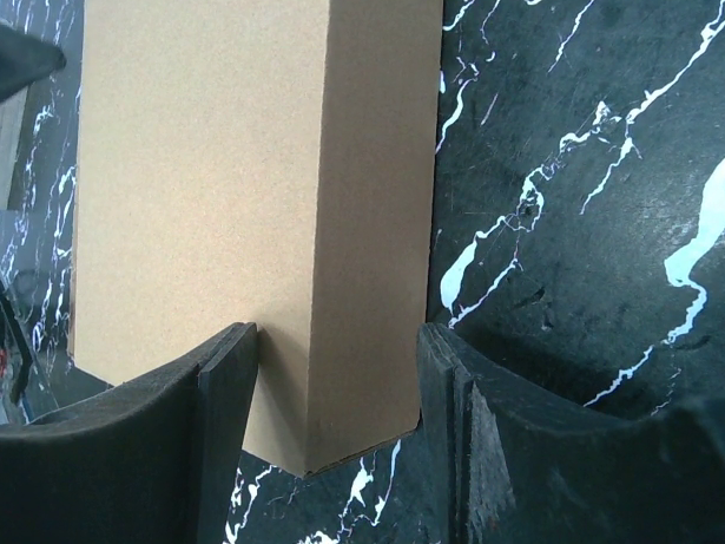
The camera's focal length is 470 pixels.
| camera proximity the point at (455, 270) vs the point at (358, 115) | point at (358, 115) |
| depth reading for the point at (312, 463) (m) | 0.137 |
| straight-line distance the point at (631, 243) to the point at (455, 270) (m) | 0.059 |
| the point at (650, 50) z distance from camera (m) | 0.134 |
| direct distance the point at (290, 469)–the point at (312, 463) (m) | 0.008 |
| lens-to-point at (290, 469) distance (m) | 0.138 |
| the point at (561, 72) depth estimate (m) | 0.150 |
